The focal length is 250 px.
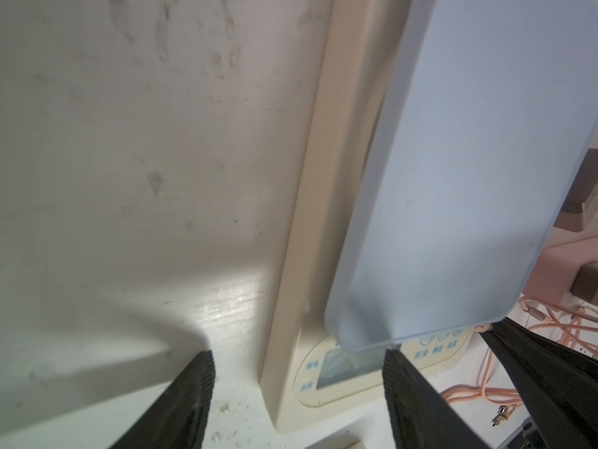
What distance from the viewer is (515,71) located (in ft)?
0.246

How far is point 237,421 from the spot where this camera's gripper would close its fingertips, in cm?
4.7

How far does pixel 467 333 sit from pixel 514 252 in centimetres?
6.1

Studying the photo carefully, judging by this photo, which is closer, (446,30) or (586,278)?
(446,30)

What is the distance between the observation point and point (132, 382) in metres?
0.086

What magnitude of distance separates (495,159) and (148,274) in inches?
4.70

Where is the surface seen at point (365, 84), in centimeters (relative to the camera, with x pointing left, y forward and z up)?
(-1.8, 6.8, 3.6)

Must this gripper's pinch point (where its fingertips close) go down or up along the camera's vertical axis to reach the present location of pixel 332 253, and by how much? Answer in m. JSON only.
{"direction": "up", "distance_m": 0.040}

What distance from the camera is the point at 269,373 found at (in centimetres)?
10.6

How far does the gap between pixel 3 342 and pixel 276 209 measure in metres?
0.080

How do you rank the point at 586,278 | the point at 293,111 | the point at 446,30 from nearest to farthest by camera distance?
the point at 446,30
the point at 293,111
the point at 586,278

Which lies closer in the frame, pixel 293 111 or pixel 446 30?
pixel 446 30

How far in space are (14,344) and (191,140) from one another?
6.9 centimetres

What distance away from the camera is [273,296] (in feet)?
0.332

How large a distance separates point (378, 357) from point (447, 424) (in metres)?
0.055

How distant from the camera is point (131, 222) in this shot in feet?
0.233

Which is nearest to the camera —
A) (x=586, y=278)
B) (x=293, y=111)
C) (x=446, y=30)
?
(x=446, y=30)

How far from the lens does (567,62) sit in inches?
3.33

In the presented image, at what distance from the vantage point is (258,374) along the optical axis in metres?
0.111

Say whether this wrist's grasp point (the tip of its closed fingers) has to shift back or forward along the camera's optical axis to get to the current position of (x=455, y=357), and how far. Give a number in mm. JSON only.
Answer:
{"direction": "forward", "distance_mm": 58}

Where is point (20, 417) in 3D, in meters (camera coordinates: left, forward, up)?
(0.080, 0.074, -0.052)

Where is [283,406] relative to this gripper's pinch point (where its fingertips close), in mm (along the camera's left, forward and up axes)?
(7, 4, -18)

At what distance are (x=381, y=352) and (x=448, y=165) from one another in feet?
0.265

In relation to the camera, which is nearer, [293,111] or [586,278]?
[293,111]

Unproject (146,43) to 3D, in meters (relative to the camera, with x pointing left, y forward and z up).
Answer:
(0.037, 0.060, 0.041)

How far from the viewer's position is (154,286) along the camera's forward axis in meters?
0.079

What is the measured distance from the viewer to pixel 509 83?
76 millimetres
